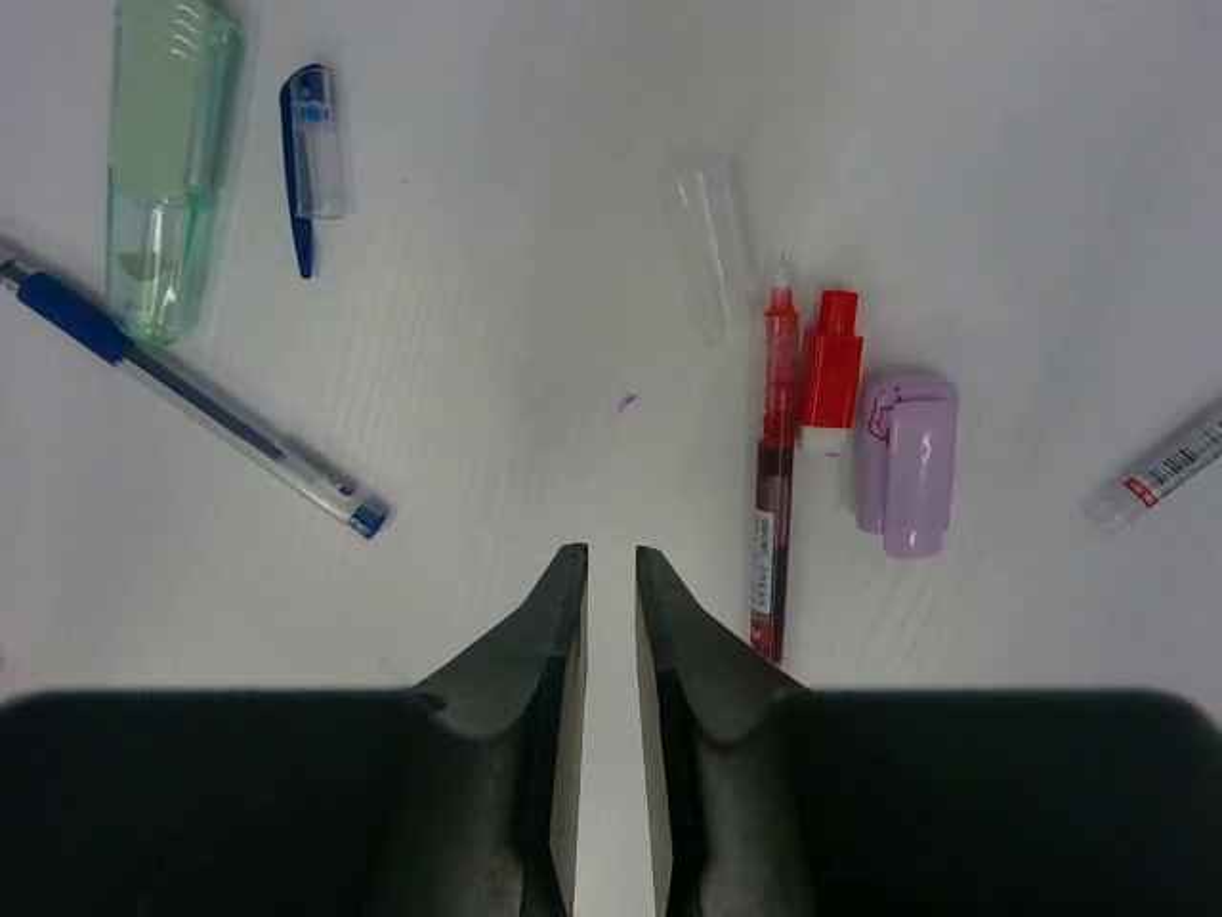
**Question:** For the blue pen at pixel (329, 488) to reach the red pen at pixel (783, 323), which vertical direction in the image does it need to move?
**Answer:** up

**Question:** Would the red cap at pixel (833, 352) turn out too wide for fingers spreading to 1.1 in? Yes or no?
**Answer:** no

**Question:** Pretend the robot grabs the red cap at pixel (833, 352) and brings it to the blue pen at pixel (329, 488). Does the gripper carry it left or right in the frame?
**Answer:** left

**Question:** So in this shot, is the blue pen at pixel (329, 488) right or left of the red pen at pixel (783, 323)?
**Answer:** left

